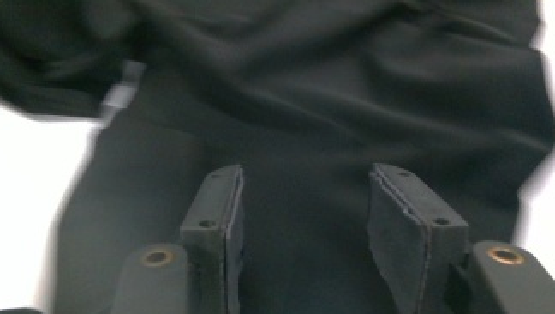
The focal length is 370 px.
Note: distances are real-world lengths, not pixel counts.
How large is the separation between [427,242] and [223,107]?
5.94 inches

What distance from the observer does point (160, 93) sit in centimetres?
21.2

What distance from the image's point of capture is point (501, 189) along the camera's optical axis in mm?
171

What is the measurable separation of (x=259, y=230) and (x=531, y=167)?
5.26 inches

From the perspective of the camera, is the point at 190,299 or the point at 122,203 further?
the point at 122,203

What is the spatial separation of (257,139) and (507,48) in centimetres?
15.8

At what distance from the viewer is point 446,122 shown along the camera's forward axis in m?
0.194

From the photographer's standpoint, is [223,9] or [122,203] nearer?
[122,203]

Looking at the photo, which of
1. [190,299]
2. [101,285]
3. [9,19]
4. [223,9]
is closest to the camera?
[190,299]

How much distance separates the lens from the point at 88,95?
21.0cm

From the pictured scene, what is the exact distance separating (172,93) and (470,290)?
183 mm

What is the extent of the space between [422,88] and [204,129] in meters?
0.121

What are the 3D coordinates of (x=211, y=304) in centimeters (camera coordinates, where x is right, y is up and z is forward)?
(-1.3, -2.8, 7.1)

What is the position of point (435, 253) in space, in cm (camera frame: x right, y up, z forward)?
(3.0, -1.8, 7.1)

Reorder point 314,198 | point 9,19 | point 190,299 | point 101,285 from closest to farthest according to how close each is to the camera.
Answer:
point 190,299, point 101,285, point 314,198, point 9,19

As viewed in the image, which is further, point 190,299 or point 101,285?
point 101,285

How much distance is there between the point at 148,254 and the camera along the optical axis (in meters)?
0.068

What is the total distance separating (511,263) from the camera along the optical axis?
0.064m

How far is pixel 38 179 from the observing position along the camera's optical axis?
0.182 meters

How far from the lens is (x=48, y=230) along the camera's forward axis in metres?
0.164

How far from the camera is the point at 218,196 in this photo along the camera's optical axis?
0.087 meters

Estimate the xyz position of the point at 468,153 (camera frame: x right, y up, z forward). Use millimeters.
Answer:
(93, 2, 181)

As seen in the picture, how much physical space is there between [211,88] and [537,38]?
0.207 meters
